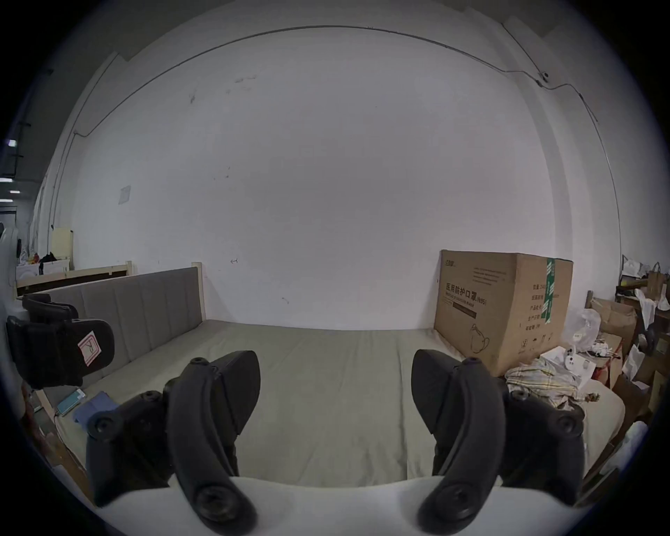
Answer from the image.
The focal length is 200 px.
Out of the spot at <285, 353> and the spot at <276, 412>, which is closer in?
The spot at <276, 412>

How far is the spot at <360, 376> from me, looking through this camera?
Approximately 66.5 centimeters

depth of the spot at <463, 317>
Approximately 82.3 centimeters

So how far away from us is the spot at <327, 265> in this picture?
Approximately 110.9 centimeters

what is distance of the spot at <301, 207> to the camera
Approximately 108.0 centimeters

Estimate how far the spot at <285, 353> lies from the spot at <276, 412> in the physical scene.
Approximately 36.4 centimeters

Determine the distance from the spot at <463, 317> to the spot at <327, 265>.
Approximately 77.2 centimeters

